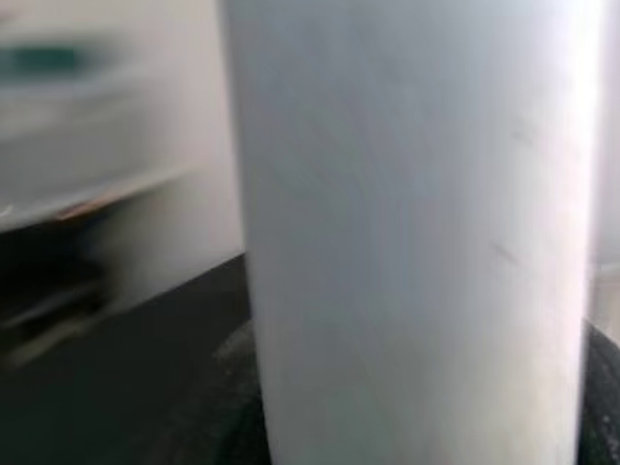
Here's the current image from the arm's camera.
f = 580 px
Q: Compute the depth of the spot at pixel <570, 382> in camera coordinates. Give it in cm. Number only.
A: 5.6
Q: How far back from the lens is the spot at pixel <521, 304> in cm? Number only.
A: 5.2
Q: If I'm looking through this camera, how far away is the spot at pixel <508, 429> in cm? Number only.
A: 5.3
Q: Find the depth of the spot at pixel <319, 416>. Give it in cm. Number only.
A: 5.6
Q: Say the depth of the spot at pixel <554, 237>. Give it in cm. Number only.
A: 5.3
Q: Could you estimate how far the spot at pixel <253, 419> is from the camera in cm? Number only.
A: 6.3
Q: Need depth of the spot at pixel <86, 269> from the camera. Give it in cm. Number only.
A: 86.5
